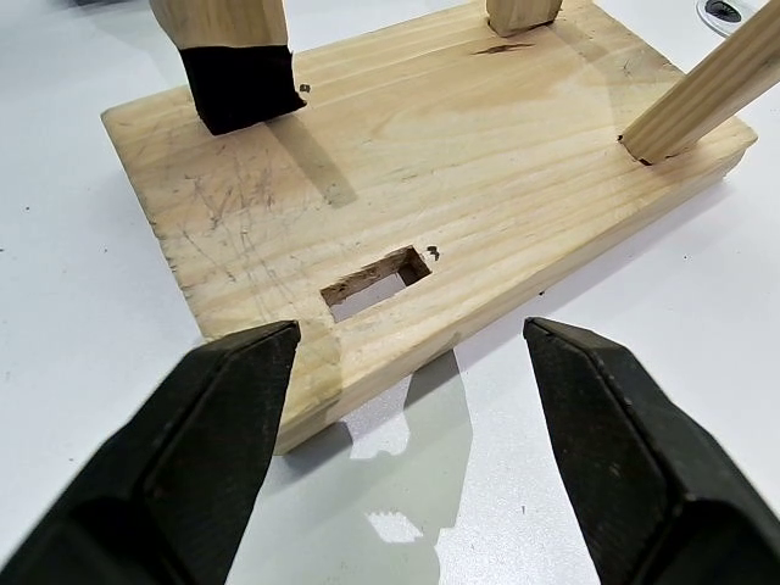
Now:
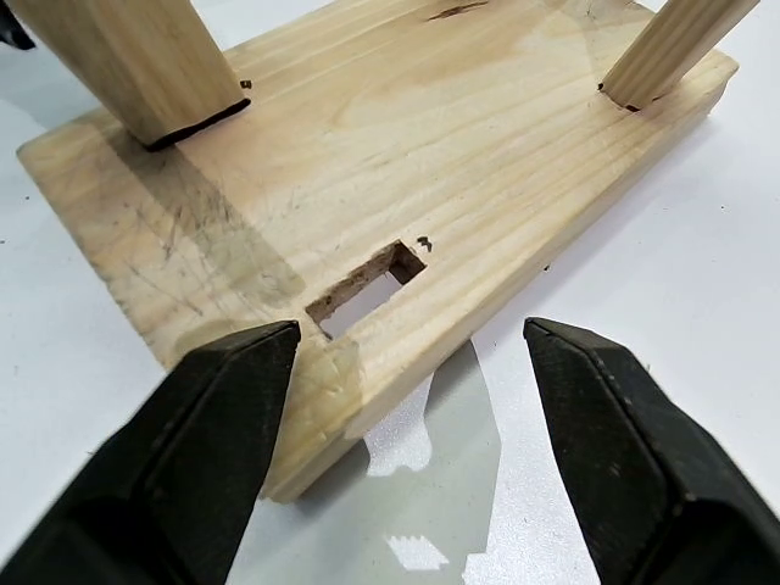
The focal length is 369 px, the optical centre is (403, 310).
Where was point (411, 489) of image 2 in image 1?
[392, 472]
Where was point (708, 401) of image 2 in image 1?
hidden
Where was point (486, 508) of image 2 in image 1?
[457, 493]
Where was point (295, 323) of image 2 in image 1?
on the gripper
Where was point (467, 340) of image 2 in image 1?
[452, 345]
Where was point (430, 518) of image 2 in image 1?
[407, 498]
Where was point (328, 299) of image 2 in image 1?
moved
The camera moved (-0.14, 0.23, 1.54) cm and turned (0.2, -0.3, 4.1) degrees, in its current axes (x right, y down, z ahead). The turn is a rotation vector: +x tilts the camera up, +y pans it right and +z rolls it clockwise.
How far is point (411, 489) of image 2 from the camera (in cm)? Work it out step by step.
In image 1: (392, 472)
Lens distortion: small
Corrected for the turn = (392, 472) rotated by (-0.2, 0.3, -4.1) degrees = (406, 474)
Disparity in y = 474 - 489 = -15 px
Pixels from centre = 474 - 310 = 164 px
Depth = (focal length * move down - pixels from centre * move ahead) / disparity = (369 * 0.23 - 164 * 1.54) / (-15) = (84.87 - 252.56) / (-15) = -167.69 / (-15) = 11.2 cm
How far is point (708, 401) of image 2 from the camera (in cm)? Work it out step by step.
In image 1: hidden, so can't triangulate
Depth ≈ 12.5 cm
